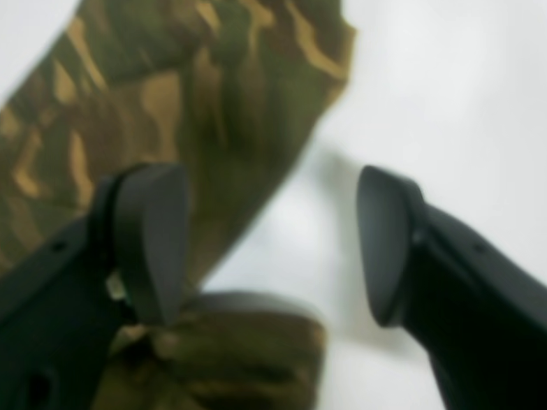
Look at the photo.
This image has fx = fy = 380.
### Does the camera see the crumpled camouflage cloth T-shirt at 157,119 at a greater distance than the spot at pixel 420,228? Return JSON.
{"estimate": true}

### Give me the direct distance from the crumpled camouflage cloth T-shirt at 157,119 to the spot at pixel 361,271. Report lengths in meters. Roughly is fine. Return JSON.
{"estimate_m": 0.11}

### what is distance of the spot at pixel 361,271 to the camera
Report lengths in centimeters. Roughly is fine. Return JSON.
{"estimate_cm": 16}

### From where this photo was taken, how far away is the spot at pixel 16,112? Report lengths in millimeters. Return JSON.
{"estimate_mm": 246}

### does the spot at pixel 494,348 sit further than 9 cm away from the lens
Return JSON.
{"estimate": false}

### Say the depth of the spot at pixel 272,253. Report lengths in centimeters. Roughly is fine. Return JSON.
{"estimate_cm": 17}

